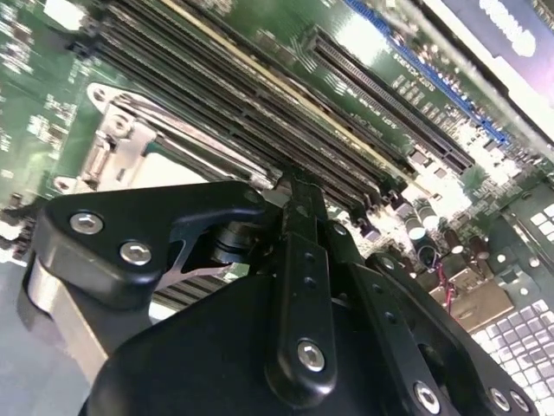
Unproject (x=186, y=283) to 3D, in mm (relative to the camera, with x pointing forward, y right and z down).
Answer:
(209, -54, 47)

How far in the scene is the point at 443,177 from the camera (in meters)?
0.164

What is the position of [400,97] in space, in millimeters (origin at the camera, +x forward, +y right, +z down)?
(135, 49, -43)

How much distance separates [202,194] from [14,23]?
104 mm

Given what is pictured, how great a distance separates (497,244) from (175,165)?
17.0cm

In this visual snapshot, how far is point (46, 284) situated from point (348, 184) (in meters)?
0.128

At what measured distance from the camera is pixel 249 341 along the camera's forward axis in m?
0.067

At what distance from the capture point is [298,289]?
0.256 ft

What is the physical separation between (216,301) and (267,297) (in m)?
0.013

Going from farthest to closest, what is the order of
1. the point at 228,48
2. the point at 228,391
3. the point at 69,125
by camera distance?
the point at 69,125
the point at 228,48
the point at 228,391

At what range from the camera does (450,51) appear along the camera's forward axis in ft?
0.211

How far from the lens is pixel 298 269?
84 mm

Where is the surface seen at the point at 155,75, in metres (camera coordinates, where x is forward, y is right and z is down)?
(0.136, -0.048, -0.052)

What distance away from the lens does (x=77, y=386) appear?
0.570ft

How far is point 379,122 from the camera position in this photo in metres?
0.148

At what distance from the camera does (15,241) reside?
177 millimetres

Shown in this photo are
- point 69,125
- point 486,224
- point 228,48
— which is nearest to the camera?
point 228,48

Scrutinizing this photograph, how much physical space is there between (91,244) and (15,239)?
0.148 meters

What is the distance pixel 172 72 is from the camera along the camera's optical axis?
0.135 metres

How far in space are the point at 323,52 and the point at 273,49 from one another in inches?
0.79

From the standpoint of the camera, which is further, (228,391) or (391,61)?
(391,61)

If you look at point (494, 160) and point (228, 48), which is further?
point (494, 160)

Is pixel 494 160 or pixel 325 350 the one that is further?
pixel 494 160
